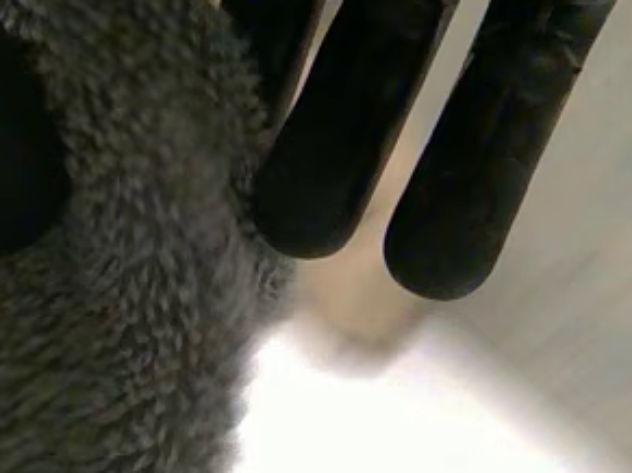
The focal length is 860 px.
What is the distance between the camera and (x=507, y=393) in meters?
0.596

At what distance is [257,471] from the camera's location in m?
0.350

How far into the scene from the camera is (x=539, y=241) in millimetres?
656

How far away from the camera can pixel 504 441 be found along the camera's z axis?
51.2cm

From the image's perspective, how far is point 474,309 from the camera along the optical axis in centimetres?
68.8

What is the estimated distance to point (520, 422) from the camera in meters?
0.556

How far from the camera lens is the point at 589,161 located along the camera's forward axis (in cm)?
63.8
